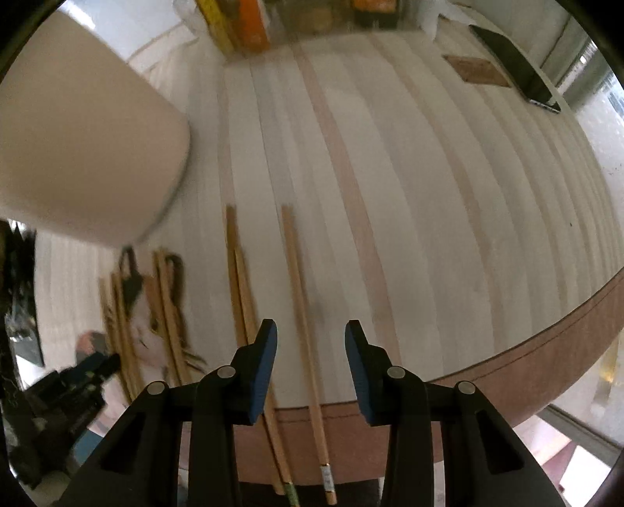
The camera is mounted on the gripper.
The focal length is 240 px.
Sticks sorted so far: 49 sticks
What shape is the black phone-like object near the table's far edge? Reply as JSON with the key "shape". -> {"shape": "rectangular"}
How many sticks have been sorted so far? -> So far, 49 sticks have been sorted.
What is the direct line distance between the single chopstick @ [296, 273] and the surface at [326, 203]? -> 6.1 cm.
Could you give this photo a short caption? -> Gripper reaching toward thin wooden sticks
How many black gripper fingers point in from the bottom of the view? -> Two fingers
